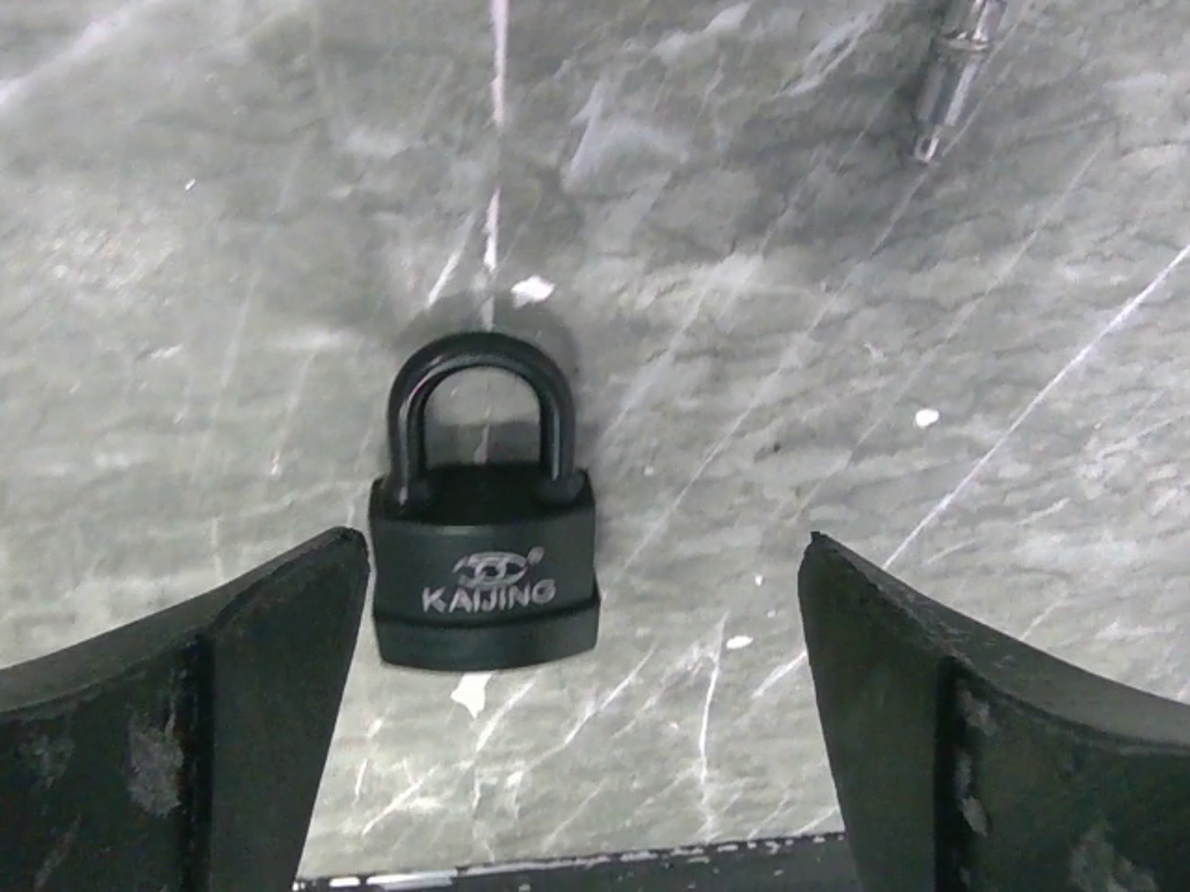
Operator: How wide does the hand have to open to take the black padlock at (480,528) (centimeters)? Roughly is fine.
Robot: 5 centimeters.
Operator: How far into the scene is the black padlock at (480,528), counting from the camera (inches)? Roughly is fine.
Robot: 7 inches.
